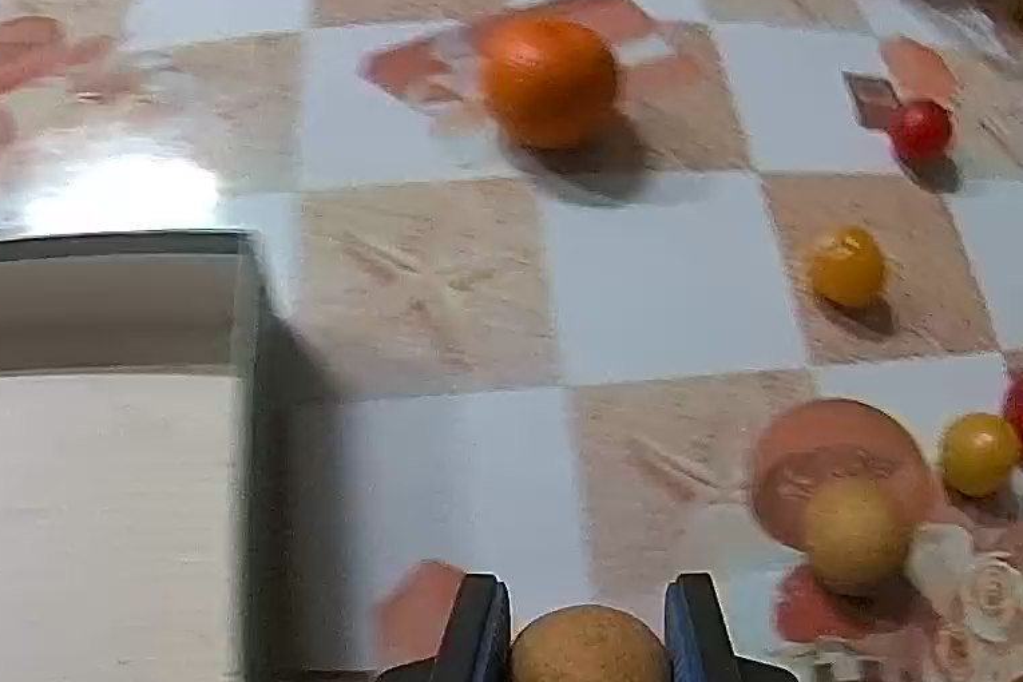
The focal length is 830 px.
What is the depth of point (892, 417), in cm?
21.2
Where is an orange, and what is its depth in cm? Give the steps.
Location: (546, 67)
Edge pixels: (480, 83), (618, 83)
Size in pixels = 618 − 480 = 138 px
Real size ≈ 3.7 cm
Distance = focal length × real size ÷ size in pixels = 830 × 3.7 ÷ 138 = 22.3 cm
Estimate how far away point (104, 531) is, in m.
0.167
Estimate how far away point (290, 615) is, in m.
0.171
